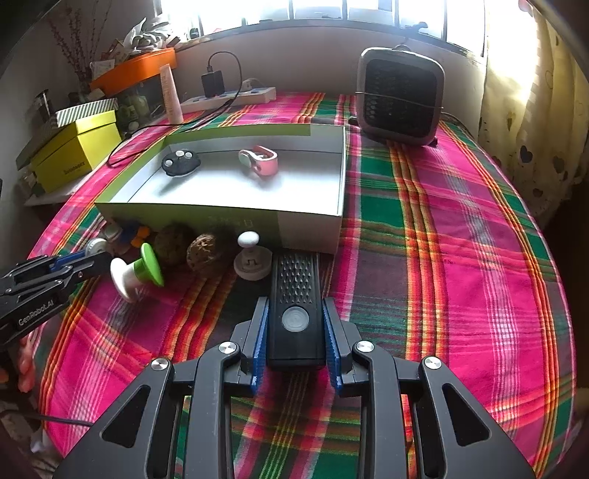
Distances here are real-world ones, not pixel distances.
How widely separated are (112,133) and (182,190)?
429mm

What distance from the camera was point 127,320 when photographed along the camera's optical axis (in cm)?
12.6

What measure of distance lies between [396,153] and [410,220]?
123mm

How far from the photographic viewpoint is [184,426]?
83mm

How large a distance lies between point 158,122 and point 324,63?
1.541ft

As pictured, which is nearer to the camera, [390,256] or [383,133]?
[390,256]

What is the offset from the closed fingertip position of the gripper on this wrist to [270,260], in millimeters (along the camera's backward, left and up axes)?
(-9, 15, 28)

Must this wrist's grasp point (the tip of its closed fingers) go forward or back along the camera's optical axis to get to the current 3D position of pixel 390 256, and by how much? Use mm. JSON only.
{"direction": "forward", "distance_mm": 20}

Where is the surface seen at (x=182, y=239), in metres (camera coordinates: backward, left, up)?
(-0.148, 0.078, 0.005)

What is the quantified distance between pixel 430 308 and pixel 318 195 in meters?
0.128

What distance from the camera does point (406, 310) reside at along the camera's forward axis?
123 mm

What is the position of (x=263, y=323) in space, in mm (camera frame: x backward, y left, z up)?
(-98, 13, -34)

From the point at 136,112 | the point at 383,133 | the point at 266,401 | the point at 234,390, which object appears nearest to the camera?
the point at 234,390

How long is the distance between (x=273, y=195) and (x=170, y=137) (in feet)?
0.634

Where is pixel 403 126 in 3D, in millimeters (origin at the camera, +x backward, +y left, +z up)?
(-242, -146, 158)

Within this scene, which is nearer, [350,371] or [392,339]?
[350,371]

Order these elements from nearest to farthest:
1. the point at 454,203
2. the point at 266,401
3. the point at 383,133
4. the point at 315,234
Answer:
the point at 266,401, the point at 315,234, the point at 454,203, the point at 383,133

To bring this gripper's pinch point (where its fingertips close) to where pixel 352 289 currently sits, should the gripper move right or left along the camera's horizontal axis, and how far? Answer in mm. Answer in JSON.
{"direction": "right", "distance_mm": 36}

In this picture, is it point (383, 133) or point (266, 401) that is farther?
point (383, 133)

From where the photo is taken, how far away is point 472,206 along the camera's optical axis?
0.179 m

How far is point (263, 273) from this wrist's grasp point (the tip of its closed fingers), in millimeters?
28

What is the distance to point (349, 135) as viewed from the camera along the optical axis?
0.280 meters

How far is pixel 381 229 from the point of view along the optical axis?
0.165 metres

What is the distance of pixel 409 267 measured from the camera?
5.59 inches

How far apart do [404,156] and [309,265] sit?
21.4 cm

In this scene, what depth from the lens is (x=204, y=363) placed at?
0.224 ft

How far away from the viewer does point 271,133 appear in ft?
0.767
